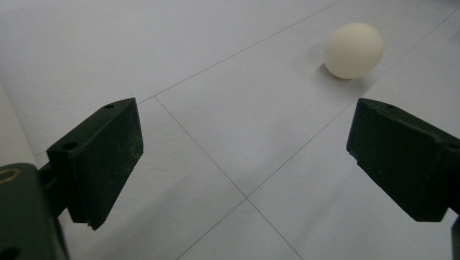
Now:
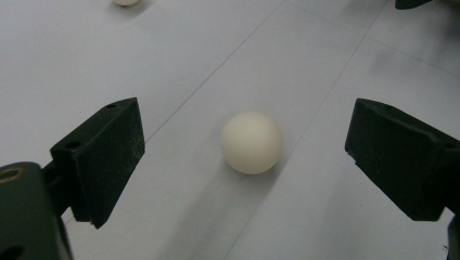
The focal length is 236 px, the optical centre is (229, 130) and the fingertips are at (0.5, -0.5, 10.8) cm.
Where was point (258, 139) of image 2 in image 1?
[364, 42]
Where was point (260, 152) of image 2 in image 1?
[364, 54]
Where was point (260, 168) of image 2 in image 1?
[358, 71]
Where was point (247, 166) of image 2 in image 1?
[347, 67]
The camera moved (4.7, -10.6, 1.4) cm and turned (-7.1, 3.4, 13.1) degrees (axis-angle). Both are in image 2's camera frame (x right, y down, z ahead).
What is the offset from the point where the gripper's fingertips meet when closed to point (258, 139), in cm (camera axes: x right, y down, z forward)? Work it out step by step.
In image 1: (364, 42)
Lens distortion: small
Corrected for the turn = (364, 42) rotated by (7.1, -3.4, -13.1) degrees = (327, -18)
Parallax in y = -18 − 139 = -157 px
Pixels from centre = -18 − 130 = -148 px
Depth = (focal length × move down − pixels from centre × move ahead) / parallax = (236 × (-10.6) − (-148) × 1.4) / (-157) = (-2501.6 − (-207.2)) / (-157) = -2294.4 / (-157) = 14.6 cm
Right of the camera = (x − centre x) × depth / focal length = (258 − 229) × 14.6 / 236 = 1.8 cm
Down from the camera = (y − centre y) × depth / focal length = (139 − 130) × 14.6 / 236 = 0.6 cm
From the fingertips = (right, down, depth) − fingertips = (1.8, 0.6, 14.6) − (0.5, -0.5, 10.8) = (1.3, 1.1, 3.8) cm
Would closing now pinch that exact spot? no
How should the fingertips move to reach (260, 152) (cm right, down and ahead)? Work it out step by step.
In image 1: (364, 54)
Lens distortion: small
Corrected for the turn = (364, 54) rotated by (7.1, -3.4, -13.1) degrees = (329, -5)
Parallax in y = -5 − 152 = -157 px
Pixels from centre = -5 − 130 = -135 px
Depth = (focal length × move down − pixels from centre × move ahead) / parallax = (236 × (-10.6) − (-135) × 1.4) / (-157) = (-2501.6 − (-189)) / (-157) = -2312.6 / (-157) = 14.7 cm
Right of the camera = (x − centre x) × depth / focal length = (260 − 229) × 14.7 / 236 = 1.9 cm
Down from the camera = (y − centre y) × depth / focal length = (152 − 130) × 14.7 / 236 = 1.4 cm
From the fingertips = (right, down, depth) − fingertips = (1.9, 1.4, 14.7) − (0.5, -0.5, 10.8) = (1.4, 1.9, 3.9) cm
Would closing now pinch that exact spot? no
